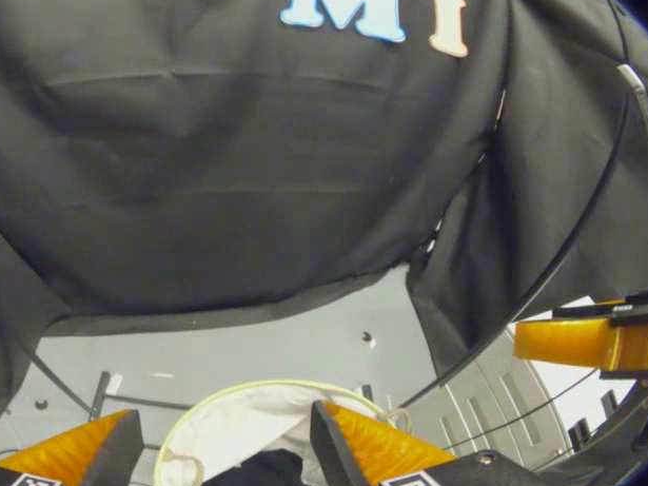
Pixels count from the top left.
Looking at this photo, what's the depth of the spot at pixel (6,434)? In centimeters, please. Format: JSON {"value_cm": 54.4}
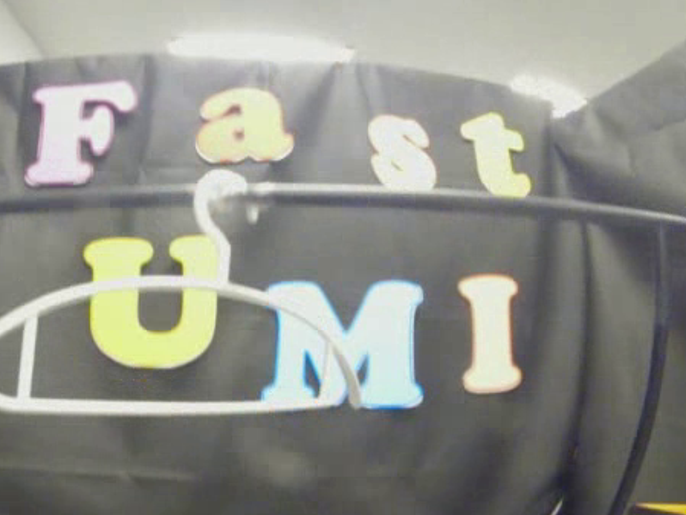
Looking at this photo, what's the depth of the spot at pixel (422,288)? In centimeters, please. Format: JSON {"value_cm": 106.0}
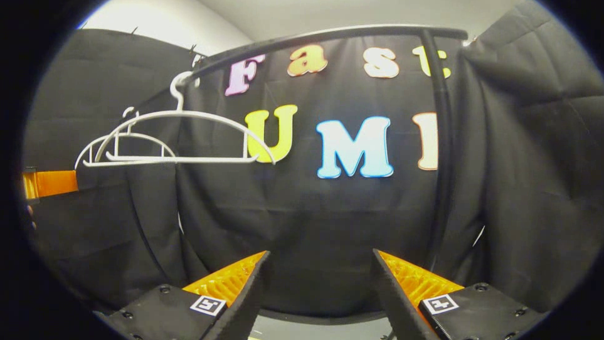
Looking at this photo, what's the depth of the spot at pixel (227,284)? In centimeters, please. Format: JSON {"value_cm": 9.4}
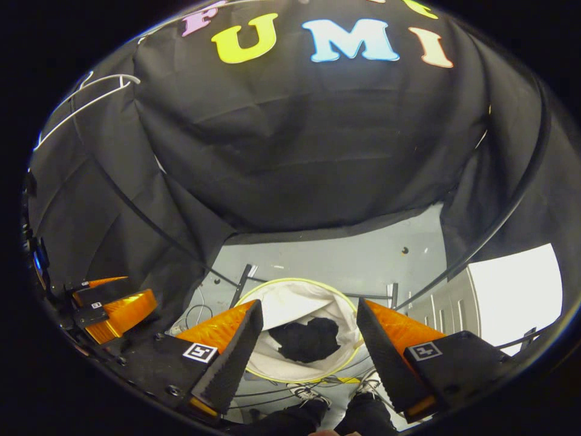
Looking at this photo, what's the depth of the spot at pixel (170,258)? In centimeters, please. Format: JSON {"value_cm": 104.9}
